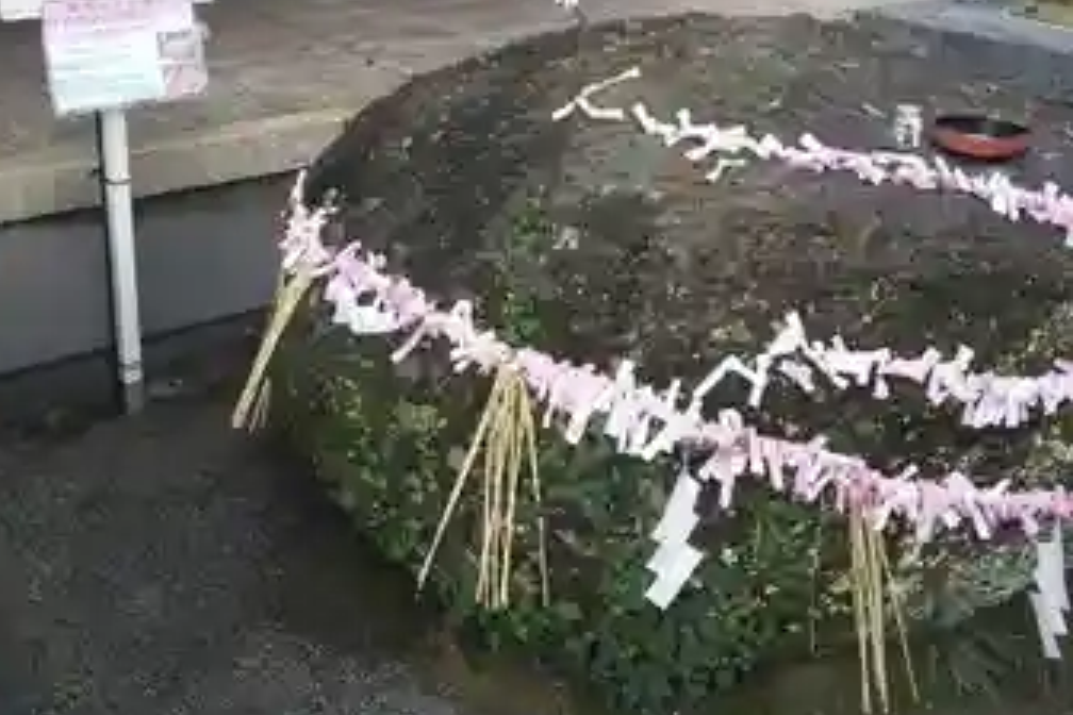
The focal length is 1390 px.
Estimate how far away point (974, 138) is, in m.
2.562
